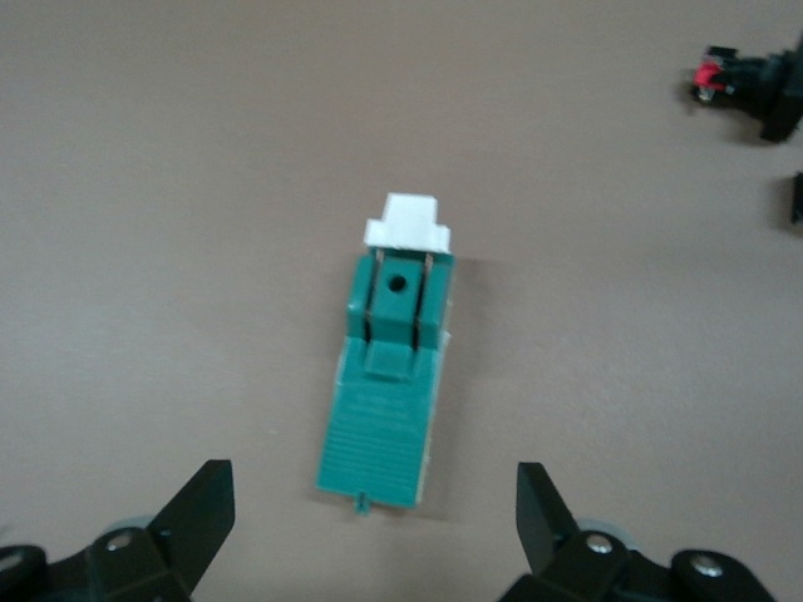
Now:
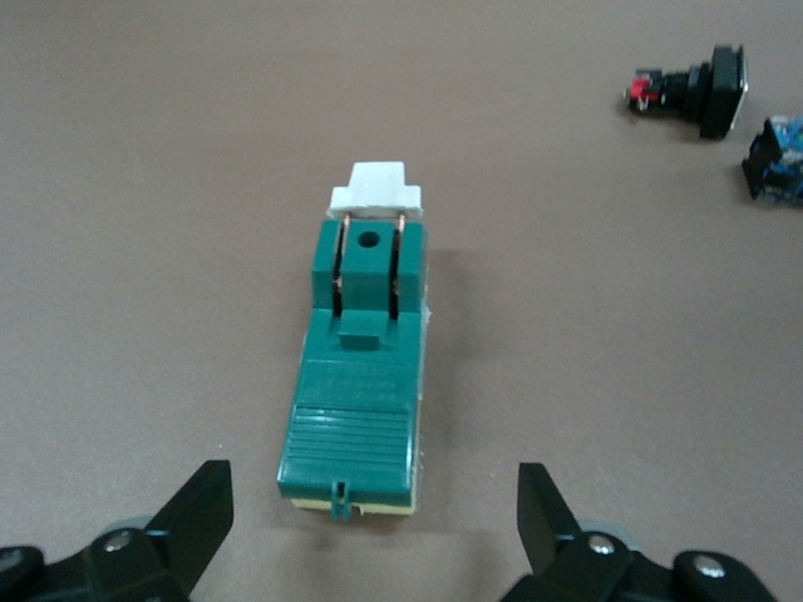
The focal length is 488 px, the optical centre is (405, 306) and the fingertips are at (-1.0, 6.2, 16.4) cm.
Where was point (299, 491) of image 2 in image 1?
[330, 492]
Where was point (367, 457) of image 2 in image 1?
[384, 476]
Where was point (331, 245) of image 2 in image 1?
[365, 279]
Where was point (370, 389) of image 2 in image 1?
[390, 418]
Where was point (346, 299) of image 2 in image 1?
[376, 331]
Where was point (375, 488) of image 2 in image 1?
[389, 501]
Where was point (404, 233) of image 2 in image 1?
[429, 279]
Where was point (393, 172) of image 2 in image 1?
[424, 210]
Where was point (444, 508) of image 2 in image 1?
[447, 498]
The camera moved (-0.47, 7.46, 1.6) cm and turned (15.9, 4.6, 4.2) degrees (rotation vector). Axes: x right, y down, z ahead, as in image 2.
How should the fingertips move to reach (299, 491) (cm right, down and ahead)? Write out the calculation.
Match in image 1: (330, 492)
Lens distortion: small
Corrected for the turn = (330, 492) rotated by (-15.9, -4.6, -4.2) degrees = (295, 684)
Disparity in y = 684 - 491 = 193 px
Pixels from centre = 684 - 306 = 378 px
Depth = (focal length * move down - pixels from centre * move ahead) / disparity = (488 * 7.46 - 378 * 1.6) / 193 = (3640.48 - 604.8) / 193 = 3035.68 / 193 = 15.7 cm
Right of the camera = (x - centre x) * depth / focal length = (299 - 405) * 15.7 / 488 = -3.4 cm
Down from the camera = (y - centre y) * depth / focal length = (491 - 306) * 15.7 / 488 = 6.0 cm
From the fingertips = (right, down, depth) - fingertips = (-3.4, 6.0, 15.7) - (-1.0, 6.2, 16.4) = (-2.4, -0.2, -0.7) cm
Between the fingers? maybe
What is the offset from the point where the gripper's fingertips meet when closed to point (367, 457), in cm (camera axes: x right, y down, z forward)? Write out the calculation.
Match in image 1: (384, 476)
Lens distortion: small
Corrected for the turn = (384, 476) rotated by (-15.9, -4.6, -4.2) degrees = (358, 654)
Disparity in y = 654 - 457 = 197 px
Pixels from centre = 654 - 306 = 348 px
Depth = (focal length * move down - pixels from centre * move ahead) / disparity = (488 * 7.46 - 348 * 1.6) / 197 = (3640.48 - 556.8) / 197 = 3083.68 / 197 = 15.7 cm
Right of the camera = (x - centre x) * depth / focal length = (367 - 405) * 15.7 / 488 = -1.2 cm
Down from the camera = (y - centre y) * depth / focal length = (457 - 306) * 15.7 / 488 = 4.9 cm
From the fingertips = (right, down, depth) - fingertips = (-1.2, 4.9, 15.7) - (-1.0, 6.2, 16.4) = (-0.2, -1.3, -0.7) cm
Between the fingers? maybe
